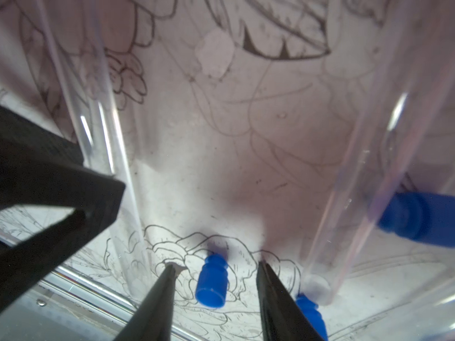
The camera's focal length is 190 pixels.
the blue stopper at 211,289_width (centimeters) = 1.4
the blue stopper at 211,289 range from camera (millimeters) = 88
